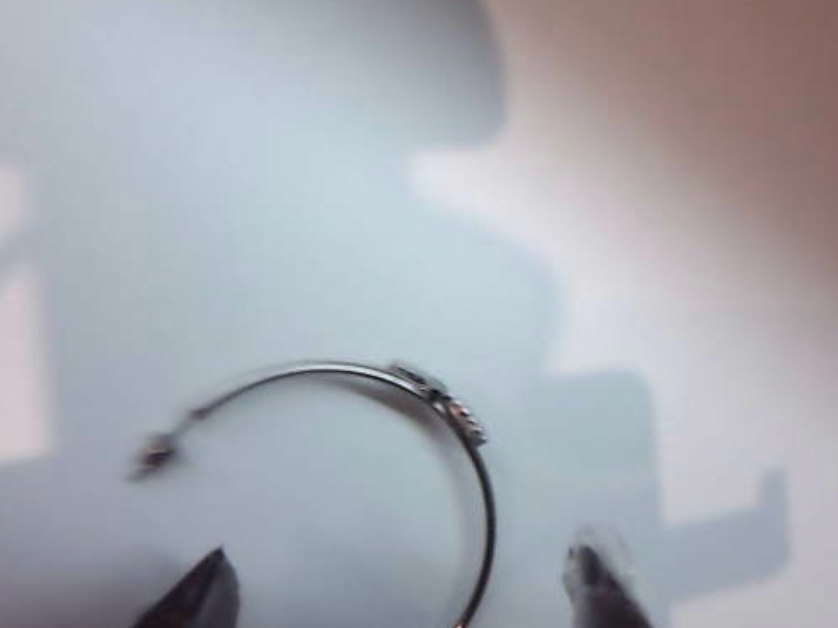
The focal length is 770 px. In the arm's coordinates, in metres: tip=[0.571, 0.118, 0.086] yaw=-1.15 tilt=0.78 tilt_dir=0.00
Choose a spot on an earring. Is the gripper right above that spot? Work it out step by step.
Earring: pixel (461, 418)
Going straight down, the gripper lands at: (358, 513)
Gap right in the image ≈ 0.016 m
Gap up in the image ≈ 0.015 m
Image right, in the arm's axes = (cos(yaw), sin(yaw)) = (cos(-1.15), sin(-1.15)) = (0.408, -0.913)
Image up, in the arm's axes = (-sin(yaw), cos(yaw)) = (0.913, 0.408)
Move = gap right * image right + gap up * image up = 0.016 * (0.408, -0.913) + 0.015 * (0.913, 0.408) = (0.020, -0.008) m
Target = tip + move = (0.571, 0.118) + (0.020, -0.008) = (0.591, 0.110) m
Distance to move = sqrt(0.020^2 + (-0.008)^2) = 0.022 m
Lined up (within 0.02 m)? 0.022 >= 0.02, so no
